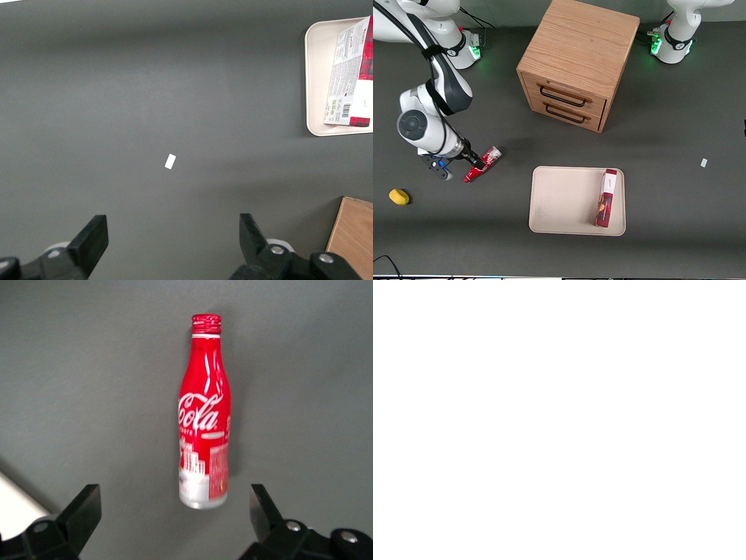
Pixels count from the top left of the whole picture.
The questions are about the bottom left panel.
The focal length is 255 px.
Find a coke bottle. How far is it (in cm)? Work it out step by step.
Position in the image: (202, 422)
Endpoints: (204, 314), (204, 508)
Span in the image = 508 - 314 = 194 px
Actual span ≈ 18.0 cm
Distance from the camera = focal length · actual span / span in the image = 255 · 18.0 / 194 = 23.7 cm
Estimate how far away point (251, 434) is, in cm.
29.2
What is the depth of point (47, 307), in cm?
25.6
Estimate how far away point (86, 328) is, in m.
0.26
